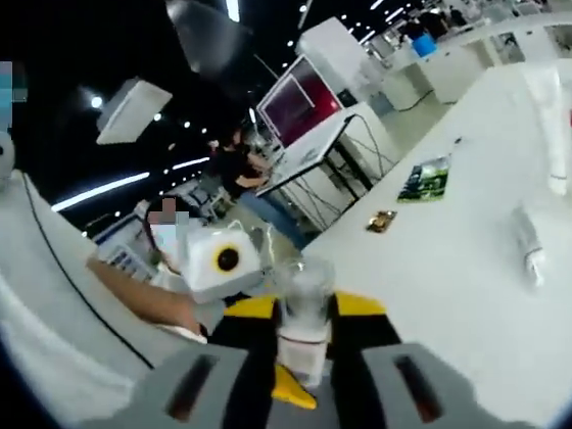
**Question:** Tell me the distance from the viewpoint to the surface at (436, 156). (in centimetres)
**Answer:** 42.5 cm

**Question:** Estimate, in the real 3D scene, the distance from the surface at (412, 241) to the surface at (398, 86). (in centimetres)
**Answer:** 373.0 cm

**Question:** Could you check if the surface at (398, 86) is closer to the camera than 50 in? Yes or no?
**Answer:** no

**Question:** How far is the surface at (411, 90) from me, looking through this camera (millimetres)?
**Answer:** 2809 mm

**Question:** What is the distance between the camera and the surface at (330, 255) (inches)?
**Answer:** 18.8 in

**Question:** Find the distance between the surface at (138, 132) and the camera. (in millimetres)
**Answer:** 2497 mm

